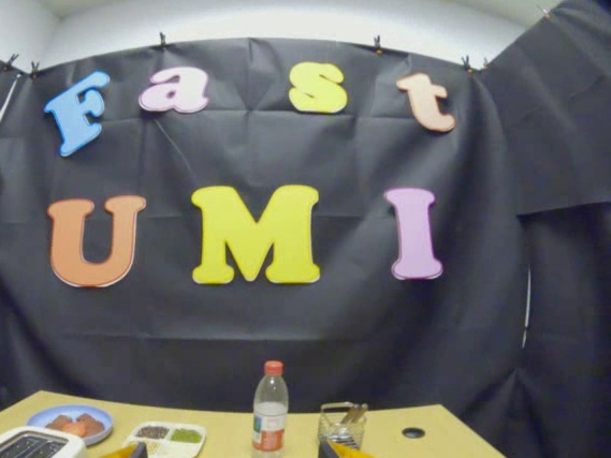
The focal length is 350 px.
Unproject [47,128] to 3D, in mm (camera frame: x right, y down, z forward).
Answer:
(-878, -486, 945)

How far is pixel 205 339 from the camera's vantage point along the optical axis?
888 millimetres

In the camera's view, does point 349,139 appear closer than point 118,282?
No

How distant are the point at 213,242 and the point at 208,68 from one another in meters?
0.738

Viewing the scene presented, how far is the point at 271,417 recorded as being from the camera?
510 millimetres

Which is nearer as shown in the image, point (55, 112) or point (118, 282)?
point (118, 282)

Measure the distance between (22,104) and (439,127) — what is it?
154.8 cm

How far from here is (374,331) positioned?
3.160ft

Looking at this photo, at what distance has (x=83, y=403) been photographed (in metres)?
0.652

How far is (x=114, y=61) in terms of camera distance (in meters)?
1.045

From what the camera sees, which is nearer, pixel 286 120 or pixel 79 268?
pixel 79 268

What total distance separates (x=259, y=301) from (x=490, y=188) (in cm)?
88.3

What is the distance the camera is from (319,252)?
0.998 metres

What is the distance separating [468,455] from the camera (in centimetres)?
50.1

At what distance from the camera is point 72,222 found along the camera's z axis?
898 millimetres

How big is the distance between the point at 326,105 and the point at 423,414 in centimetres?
109.5

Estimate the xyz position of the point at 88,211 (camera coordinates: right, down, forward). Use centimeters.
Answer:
(-65.4, -9.1, 91.9)

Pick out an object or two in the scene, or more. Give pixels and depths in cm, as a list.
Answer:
- blue dish [51,416]: 51.0 cm
- bottle [271,426]: 50.6 cm
